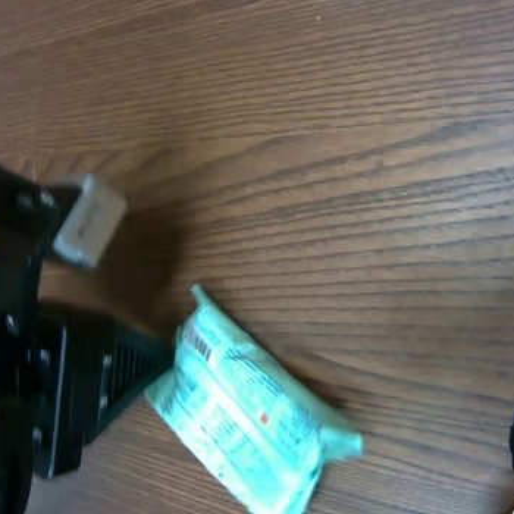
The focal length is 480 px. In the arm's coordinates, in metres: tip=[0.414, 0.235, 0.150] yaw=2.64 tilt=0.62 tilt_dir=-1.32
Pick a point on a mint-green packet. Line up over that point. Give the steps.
Mint-green packet: pixel (257, 428)
Spot straight below the gripper: (425, 321)
Error right in the image ≈ -0.082 m
Error up in the image ≈ -0.059 m
Image right, in the arm's axes = (cos(yaw), sin(yaw)) = (cos(2.64), sin(2.64)) = (-0.877, 0.481)
Image up, in the arm's axes = (-sin(yaw), cos(yaw)) = (-0.481, -0.877)
Move = error right · image right + error up · image up = -0.082 · (-0.877, 0.481) + (-0.059) · (-0.481, -0.877) = (0.100, 0.012) m
New position = tip + move = (0.414, 0.235) + (0.100, 0.012) = (0.514, 0.247) m
Length of the move = √(0.100² + 0.012²) = 0.101 m
Lined up before the move (within 0.02 m)? 0.101 ≥ 0.02, so no
